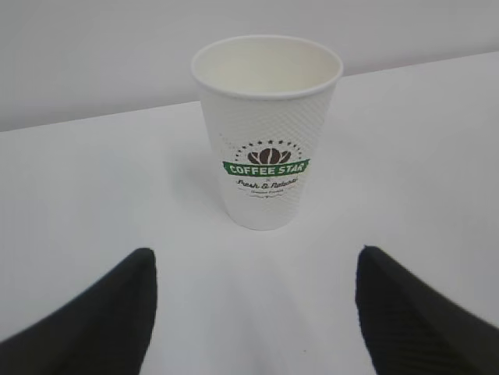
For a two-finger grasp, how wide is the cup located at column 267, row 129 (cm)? It's about 8.0 centimetres across.
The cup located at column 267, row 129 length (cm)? 12.5 centimetres or so.
